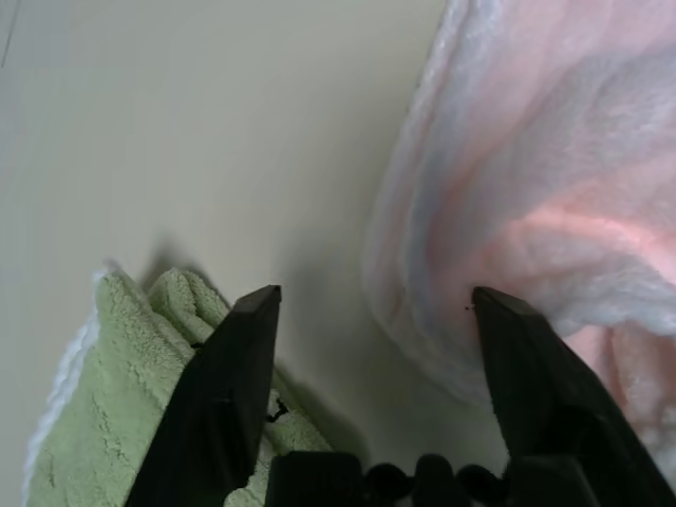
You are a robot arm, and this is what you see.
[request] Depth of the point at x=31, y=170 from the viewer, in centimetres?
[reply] 25.6 centimetres.
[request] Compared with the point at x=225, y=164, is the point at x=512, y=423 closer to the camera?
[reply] Yep.
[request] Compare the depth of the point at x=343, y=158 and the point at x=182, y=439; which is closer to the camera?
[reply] The point at x=182, y=439.
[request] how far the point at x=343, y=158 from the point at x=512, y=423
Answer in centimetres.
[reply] 11.5 centimetres.
